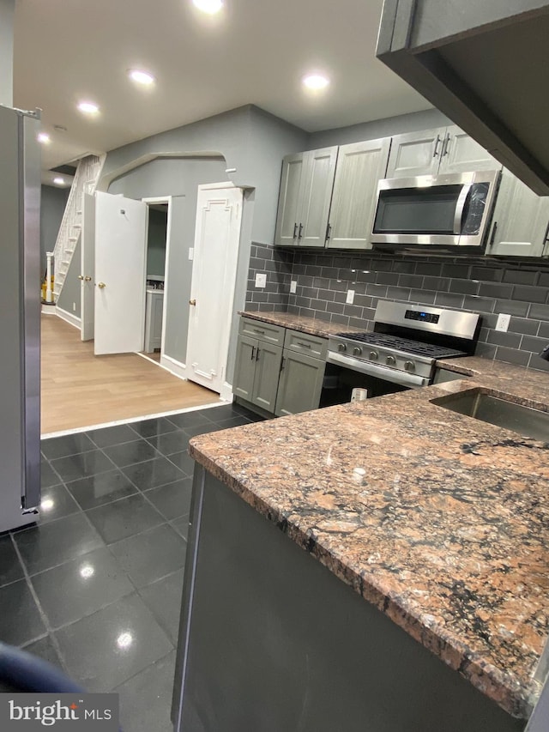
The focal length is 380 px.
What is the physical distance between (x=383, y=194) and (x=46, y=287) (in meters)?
7.14

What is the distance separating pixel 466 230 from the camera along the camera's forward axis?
227 cm

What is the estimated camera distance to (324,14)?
1994 millimetres

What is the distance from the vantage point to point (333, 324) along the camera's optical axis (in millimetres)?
3346

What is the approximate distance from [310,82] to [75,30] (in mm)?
1578

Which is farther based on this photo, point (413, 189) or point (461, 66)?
point (413, 189)

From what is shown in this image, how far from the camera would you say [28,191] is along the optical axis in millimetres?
1490

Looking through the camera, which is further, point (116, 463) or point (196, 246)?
point (196, 246)

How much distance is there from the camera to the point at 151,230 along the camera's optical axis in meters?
5.98

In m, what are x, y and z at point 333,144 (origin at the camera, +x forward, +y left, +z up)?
(3.46, -0.54, 2.02)

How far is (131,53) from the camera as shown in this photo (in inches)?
104

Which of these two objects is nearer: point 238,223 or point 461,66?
point 461,66

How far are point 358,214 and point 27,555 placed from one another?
289 cm

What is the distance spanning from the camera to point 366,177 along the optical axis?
2.82 m

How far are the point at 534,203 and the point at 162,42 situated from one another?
249cm

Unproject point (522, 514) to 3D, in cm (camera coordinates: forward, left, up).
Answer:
(71, -46, -28)

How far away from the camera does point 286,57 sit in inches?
96.0

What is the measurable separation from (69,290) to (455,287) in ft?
20.7

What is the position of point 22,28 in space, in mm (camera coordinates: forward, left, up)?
(2541, 1687, 2259)

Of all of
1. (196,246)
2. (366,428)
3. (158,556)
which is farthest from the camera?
(196,246)

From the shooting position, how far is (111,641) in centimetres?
130

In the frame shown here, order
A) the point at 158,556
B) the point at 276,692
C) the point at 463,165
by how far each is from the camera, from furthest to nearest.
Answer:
1. the point at 463,165
2. the point at 158,556
3. the point at 276,692

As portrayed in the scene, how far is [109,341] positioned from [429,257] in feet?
12.8
